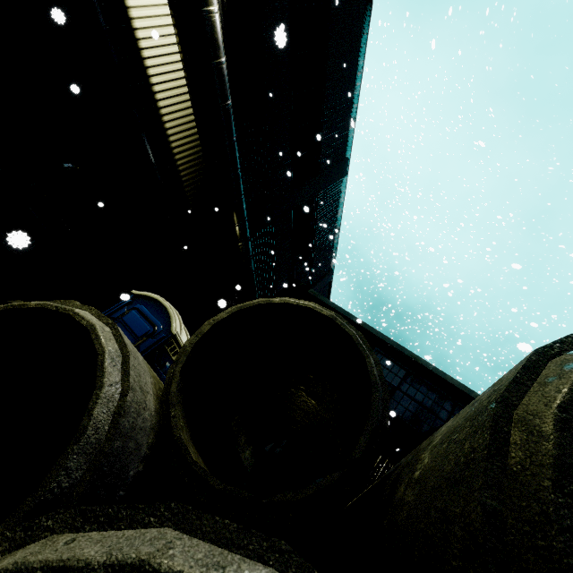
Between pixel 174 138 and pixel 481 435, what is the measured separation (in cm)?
911

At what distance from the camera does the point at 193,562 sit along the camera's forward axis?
69cm

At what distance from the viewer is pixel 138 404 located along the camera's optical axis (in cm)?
210

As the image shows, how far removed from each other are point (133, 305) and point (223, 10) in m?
7.67

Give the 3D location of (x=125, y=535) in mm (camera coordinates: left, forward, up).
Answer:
(429, 765, -665)

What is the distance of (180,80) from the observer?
7297 mm

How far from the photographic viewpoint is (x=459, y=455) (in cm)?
110

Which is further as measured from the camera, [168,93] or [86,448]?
[168,93]

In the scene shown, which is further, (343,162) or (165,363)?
(343,162)

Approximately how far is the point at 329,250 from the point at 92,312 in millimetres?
17386

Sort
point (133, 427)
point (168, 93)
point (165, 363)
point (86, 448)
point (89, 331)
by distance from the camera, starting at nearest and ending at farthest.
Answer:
1. point (86, 448)
2. point (133, 427)
3. point (89, 331)
4. point (165, 363)
5. point (168, 93)

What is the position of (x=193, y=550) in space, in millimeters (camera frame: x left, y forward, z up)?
(237, 733, -675)

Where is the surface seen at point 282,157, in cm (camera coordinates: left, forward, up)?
(16, 1143, 516)

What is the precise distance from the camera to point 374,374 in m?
2.60

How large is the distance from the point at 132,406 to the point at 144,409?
0.65 ft

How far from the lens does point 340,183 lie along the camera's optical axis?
1591 cm

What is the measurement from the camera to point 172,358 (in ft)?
18.1

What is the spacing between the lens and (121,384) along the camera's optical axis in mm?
2020

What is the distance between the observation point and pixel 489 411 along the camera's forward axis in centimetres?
102

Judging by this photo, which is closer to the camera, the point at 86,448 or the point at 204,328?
the point at 86,448

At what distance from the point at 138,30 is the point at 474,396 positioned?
12158 millimetres

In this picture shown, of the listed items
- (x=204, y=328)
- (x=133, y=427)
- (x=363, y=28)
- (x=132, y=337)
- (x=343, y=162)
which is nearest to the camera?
(x=133, y=427)

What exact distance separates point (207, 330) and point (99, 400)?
1.22 m
